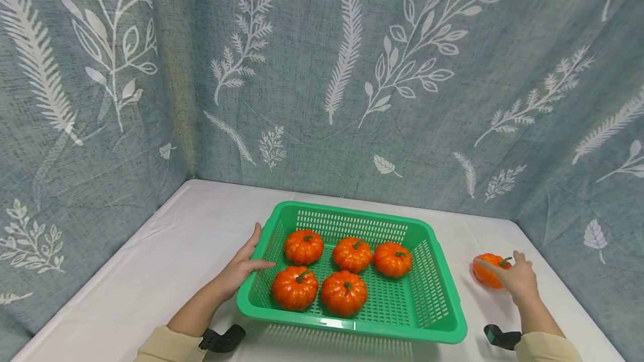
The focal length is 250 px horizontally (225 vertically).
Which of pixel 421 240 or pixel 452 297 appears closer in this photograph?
pixel 452 297

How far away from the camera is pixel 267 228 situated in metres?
0.474

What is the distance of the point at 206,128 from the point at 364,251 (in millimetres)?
497

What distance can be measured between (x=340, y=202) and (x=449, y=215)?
0.346 metres

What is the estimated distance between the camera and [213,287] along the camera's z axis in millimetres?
365

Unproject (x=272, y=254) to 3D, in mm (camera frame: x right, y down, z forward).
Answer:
(-117, 158, 476)

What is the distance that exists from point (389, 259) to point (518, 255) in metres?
0.272

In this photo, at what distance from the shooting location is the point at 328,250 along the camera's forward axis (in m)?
0.568

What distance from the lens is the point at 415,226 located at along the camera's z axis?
0.546 meters

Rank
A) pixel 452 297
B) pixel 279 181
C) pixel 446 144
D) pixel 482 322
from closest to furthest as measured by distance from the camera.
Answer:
pixel 452 297, pixel 482 322, pixel 446 144, pixel 279 181

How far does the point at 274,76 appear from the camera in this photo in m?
0.520

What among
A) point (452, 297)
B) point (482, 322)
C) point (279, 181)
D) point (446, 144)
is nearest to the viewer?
point (452, 297)

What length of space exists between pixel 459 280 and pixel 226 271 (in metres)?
0.502

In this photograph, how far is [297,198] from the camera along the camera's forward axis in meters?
0.716

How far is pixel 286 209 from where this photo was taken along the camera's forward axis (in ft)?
1.732

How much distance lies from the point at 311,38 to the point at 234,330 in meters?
0.572

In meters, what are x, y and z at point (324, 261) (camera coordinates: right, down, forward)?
(-0.019, 0.197, 0.542)

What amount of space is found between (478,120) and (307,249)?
49.8 cm

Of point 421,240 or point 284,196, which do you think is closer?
point 421,240

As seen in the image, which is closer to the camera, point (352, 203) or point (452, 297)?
point (452, 297)

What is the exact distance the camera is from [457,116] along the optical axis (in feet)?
1.894

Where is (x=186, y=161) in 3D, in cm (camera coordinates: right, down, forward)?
(-40.0, -5.8, 67.9)

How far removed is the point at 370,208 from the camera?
715 millimetres
